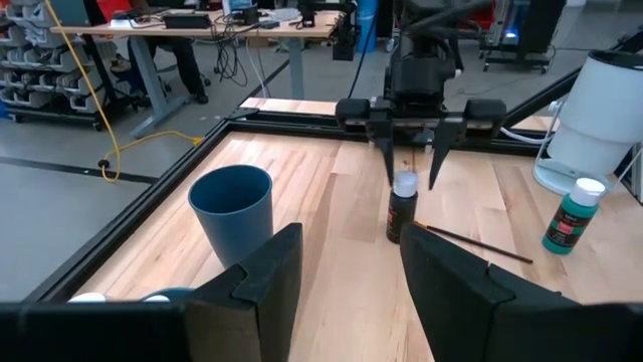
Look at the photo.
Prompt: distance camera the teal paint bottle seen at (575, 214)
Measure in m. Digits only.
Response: 0.374

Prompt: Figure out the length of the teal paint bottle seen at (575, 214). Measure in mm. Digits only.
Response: 99

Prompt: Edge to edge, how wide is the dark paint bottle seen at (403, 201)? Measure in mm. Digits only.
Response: 33

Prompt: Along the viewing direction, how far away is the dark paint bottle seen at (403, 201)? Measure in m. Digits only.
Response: 0.392

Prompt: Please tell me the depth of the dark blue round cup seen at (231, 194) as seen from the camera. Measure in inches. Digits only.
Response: 14.8

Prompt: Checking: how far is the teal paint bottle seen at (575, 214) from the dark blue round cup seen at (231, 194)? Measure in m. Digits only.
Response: 0.400

